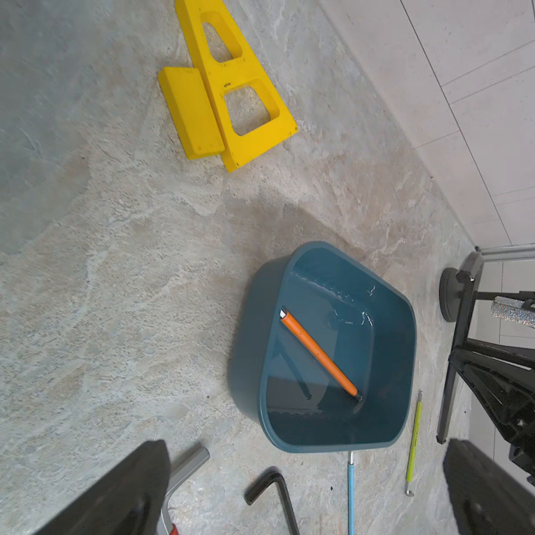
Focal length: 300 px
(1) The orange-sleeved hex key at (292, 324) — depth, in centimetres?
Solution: 30.1 cm, roughly.
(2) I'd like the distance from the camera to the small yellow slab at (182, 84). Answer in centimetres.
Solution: The camera is 22.6 cm from the small yellow slab at (182, 84).
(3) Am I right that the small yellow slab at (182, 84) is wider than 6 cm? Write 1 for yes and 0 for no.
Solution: 0
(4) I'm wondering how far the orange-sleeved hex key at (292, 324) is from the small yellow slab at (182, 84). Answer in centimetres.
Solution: Straight line: 21.1 cm.
